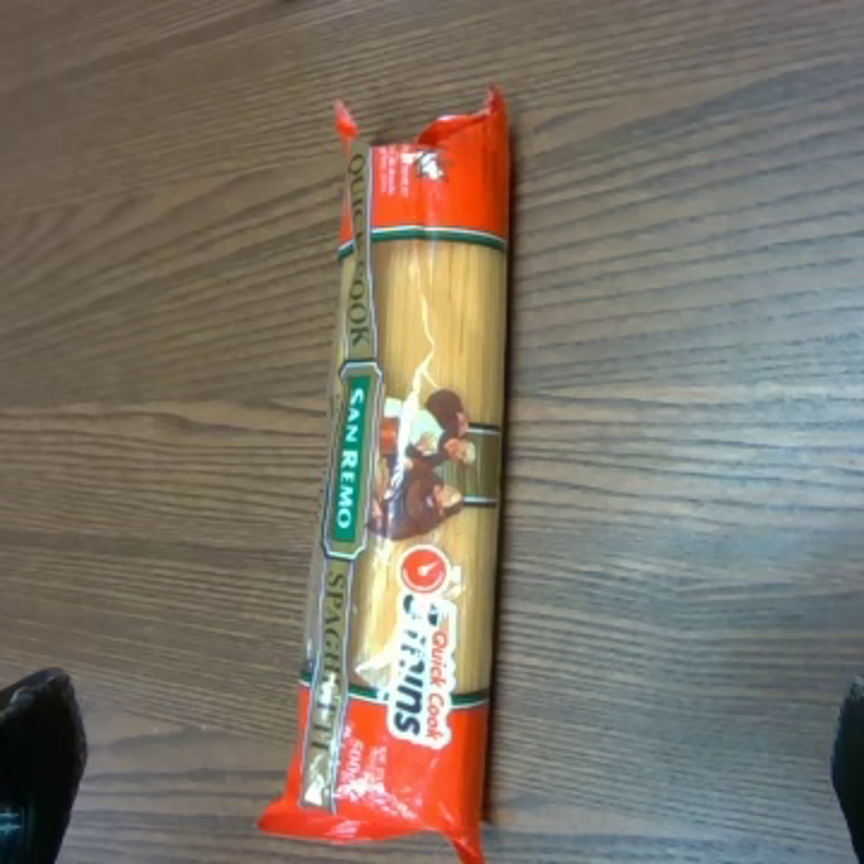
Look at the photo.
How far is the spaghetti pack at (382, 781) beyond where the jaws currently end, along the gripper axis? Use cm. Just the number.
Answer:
14.1
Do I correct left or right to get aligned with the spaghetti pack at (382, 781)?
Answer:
left
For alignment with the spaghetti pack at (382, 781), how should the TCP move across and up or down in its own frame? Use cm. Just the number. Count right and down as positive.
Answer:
(-2.8, 17.4)
